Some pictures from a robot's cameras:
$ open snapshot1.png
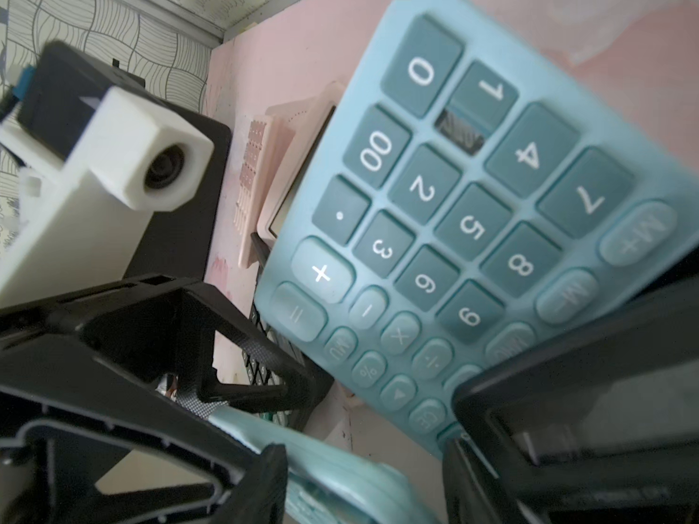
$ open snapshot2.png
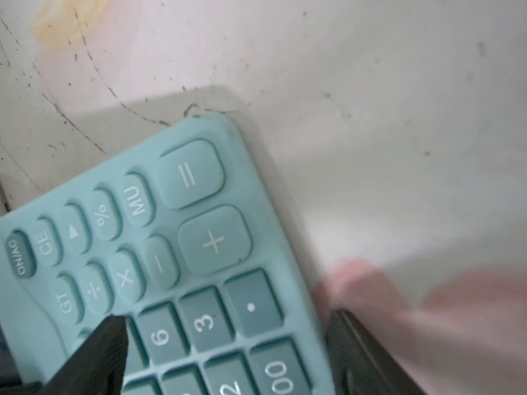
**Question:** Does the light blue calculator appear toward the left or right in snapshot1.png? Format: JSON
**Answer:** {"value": "right"}

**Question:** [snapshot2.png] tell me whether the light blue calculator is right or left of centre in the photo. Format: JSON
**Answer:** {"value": "left"}

